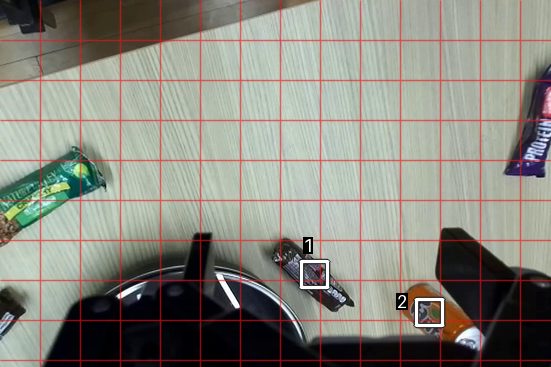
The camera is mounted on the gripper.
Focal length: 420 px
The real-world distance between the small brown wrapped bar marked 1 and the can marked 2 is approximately 16.8 centimeters.
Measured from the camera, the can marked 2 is 54.5 centimeters away.
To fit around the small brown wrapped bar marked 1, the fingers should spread 3.6 centimeters.
